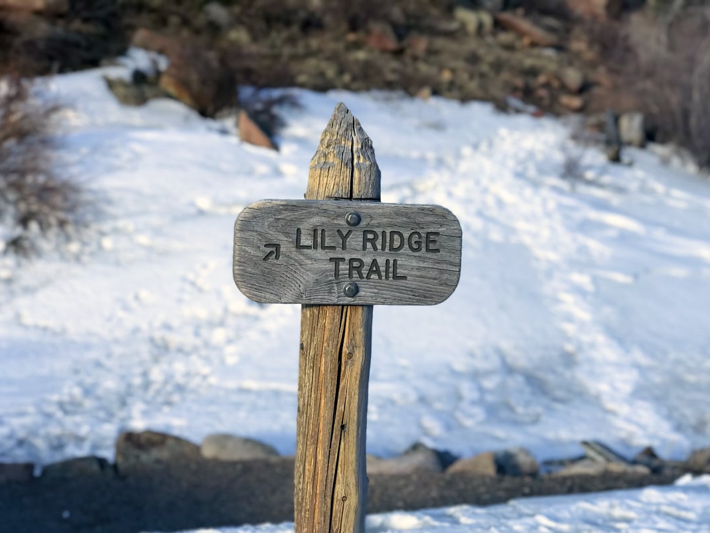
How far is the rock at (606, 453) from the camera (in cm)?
545.3
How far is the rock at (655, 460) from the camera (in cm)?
537.5
